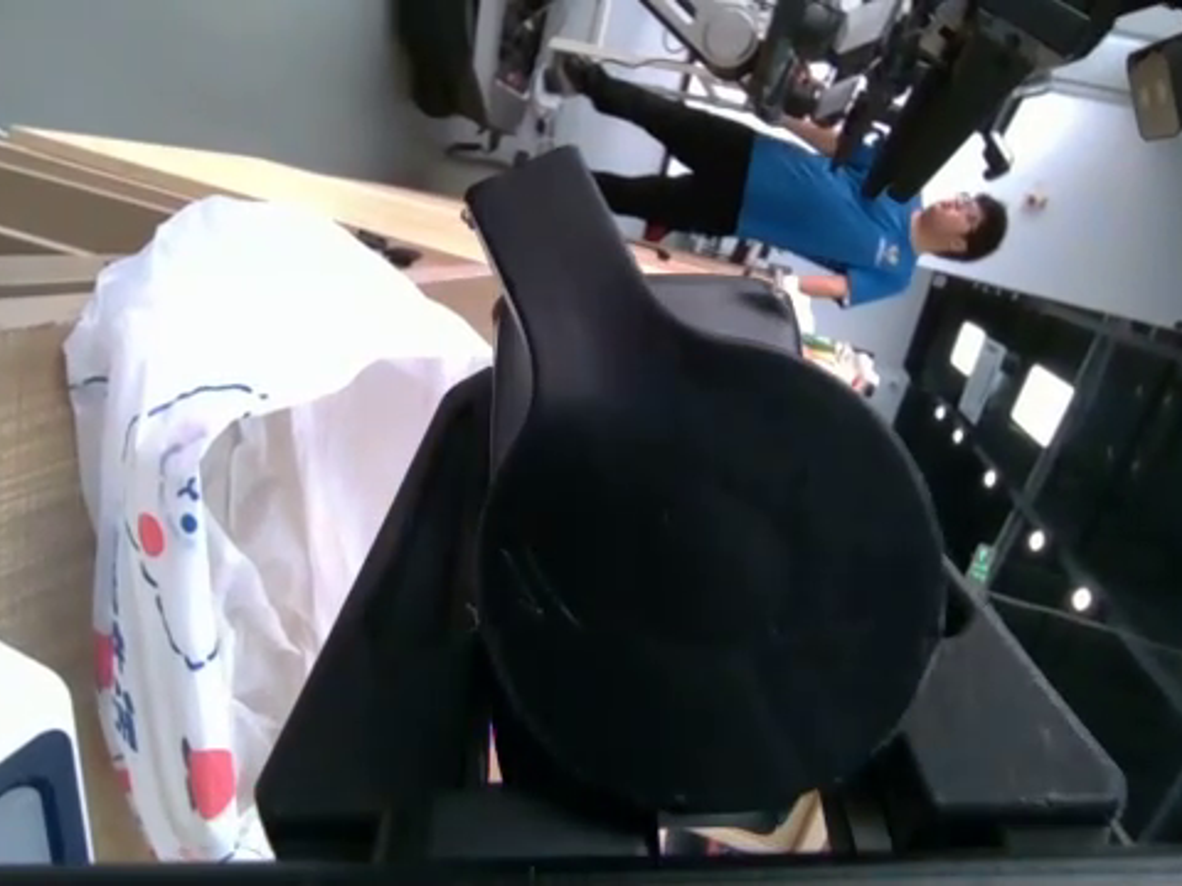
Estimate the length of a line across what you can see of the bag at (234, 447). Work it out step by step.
Physical span ≈ 22.7 cm
Edge pixels: (106, 737), (334, 224)
Span in pixels = √((334 − 106)² + (737 − 224)²) = 561 px
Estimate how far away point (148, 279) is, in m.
0.265
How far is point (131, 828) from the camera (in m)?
0.373
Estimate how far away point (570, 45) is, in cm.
255.2
